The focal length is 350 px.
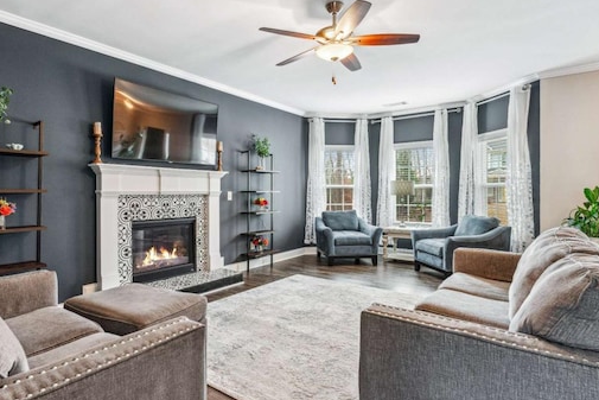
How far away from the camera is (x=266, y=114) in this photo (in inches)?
228

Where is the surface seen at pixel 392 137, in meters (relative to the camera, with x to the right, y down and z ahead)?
(1.69, -1.17, 6.59)

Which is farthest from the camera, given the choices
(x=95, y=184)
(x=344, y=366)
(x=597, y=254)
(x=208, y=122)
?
(x=208, y=122)

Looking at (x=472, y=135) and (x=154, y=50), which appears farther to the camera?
(x=472, y=135)

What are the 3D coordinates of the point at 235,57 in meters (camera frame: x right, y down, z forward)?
(-0.72, -1.59, 3.81)

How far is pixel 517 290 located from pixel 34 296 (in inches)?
107

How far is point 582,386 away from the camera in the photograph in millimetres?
1158

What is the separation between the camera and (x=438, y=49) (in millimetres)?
3710

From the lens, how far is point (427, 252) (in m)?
5.31

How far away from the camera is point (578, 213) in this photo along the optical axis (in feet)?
13.8

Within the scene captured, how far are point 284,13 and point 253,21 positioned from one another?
1.01ft

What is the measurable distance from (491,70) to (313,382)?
4214mm

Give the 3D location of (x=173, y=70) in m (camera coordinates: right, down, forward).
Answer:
(-1.55, -1.59, 4.17)

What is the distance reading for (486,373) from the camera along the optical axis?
1.27 m

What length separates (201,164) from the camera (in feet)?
15.1

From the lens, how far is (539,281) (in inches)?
62.9

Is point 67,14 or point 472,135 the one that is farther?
point 472,135

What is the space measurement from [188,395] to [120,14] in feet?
9.81

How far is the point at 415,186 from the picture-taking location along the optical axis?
257 inches

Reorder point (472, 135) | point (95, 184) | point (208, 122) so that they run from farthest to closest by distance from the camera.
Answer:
point (472, 135) > point (208, 122) > point (95, 184)

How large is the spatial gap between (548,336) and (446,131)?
17.5ft

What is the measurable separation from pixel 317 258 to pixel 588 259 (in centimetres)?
484

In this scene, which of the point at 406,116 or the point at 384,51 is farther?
the point at 406,116
